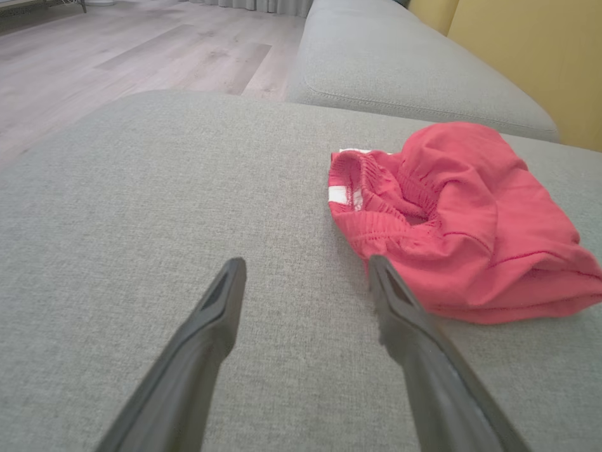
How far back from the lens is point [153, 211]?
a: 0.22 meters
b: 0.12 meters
a
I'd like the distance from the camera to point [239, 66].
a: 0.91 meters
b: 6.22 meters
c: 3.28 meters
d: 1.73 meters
d
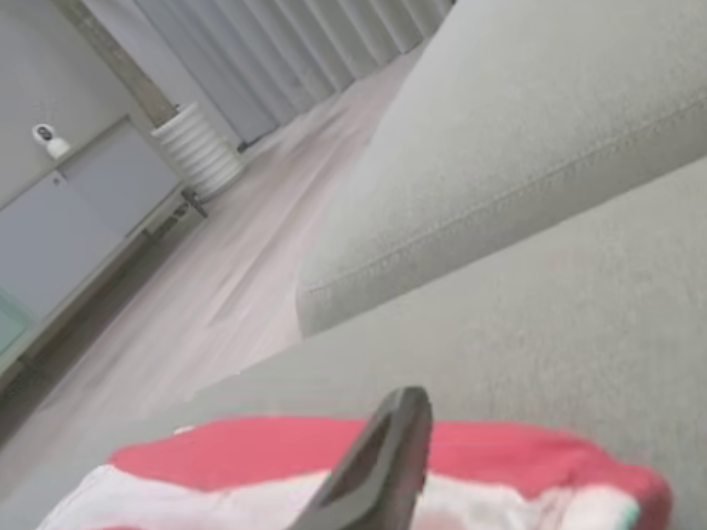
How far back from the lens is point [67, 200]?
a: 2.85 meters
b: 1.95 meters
a
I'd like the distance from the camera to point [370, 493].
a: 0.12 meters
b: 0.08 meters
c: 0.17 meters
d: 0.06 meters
b
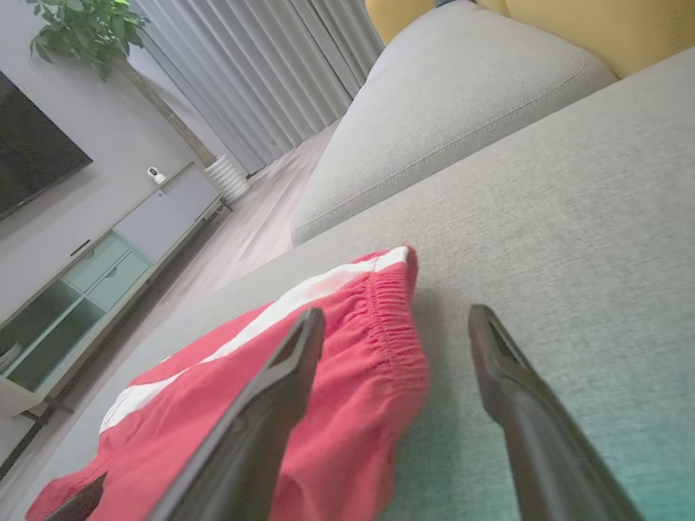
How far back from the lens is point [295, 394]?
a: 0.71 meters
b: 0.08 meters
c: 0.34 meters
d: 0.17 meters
b
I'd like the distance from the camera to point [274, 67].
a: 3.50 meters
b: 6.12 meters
a
